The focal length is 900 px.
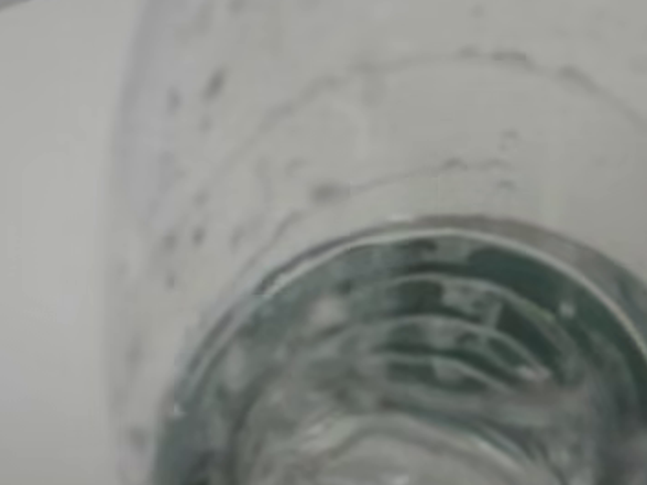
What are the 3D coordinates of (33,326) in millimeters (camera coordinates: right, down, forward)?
(-73, 21, 238)

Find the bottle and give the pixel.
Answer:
[464, 377]

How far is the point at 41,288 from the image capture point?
0.249m

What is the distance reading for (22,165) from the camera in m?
0.295

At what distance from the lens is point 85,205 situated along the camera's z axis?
0.275 meters

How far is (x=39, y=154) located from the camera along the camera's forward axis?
298 mm

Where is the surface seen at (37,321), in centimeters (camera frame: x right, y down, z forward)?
(-7.2, 2.0, 23.9)

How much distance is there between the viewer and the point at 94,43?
352 mm

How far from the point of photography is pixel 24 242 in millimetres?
265

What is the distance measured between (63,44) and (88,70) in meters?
0.025

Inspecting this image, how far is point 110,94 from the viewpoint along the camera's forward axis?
323 millimetres

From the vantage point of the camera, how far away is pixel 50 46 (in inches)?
13.90
